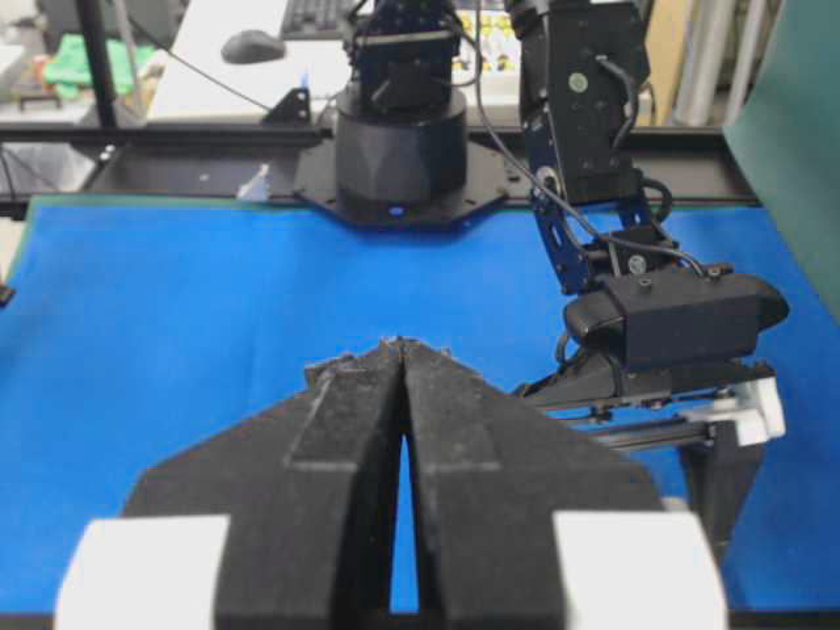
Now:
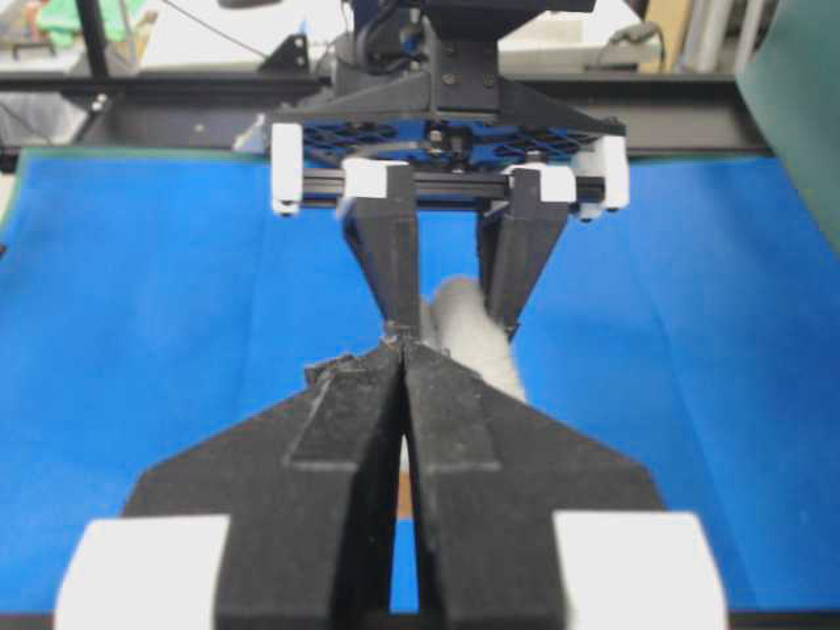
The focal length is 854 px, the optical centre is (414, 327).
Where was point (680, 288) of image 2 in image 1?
hidden
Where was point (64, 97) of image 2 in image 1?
[73, 147]
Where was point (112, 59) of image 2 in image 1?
[120, 111]
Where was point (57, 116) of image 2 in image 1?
[65, 165]
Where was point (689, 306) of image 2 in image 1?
hidden
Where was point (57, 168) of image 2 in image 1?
[65, 215]
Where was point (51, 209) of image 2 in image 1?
[60, 253]
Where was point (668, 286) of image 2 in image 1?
hidden
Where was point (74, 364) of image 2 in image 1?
[80, 402]
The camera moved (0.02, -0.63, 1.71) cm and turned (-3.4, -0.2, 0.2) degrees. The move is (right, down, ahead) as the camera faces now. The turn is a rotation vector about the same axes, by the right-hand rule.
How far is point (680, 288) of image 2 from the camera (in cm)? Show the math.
In image 1: hidden, so can't triangulate
Estimated depth ≈ 63.4 cm
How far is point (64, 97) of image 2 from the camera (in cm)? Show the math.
In image 1: (73, 147)
Lens distortion: small
Corrected for the turn = (73, 147) rotated by (3.4, 0.2, -0.2) degrees = (71, 95)
Parallax in x = 71 − 64 = 7 px, too small to triangulate
Estimated depth ≈ 91.5 cm
